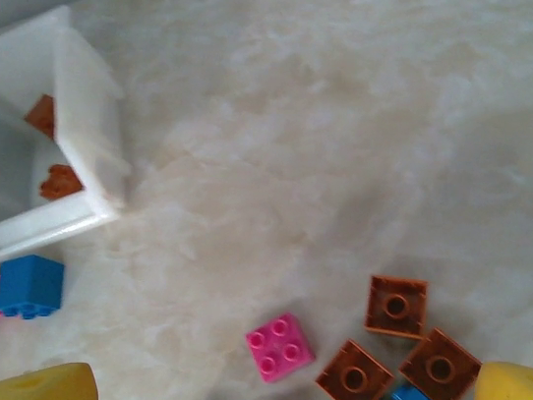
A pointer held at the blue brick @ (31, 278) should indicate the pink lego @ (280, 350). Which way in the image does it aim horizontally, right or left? Right.
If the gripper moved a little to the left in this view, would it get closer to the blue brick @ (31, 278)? Yes.
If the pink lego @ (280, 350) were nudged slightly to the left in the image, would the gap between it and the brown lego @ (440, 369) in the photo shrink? No.
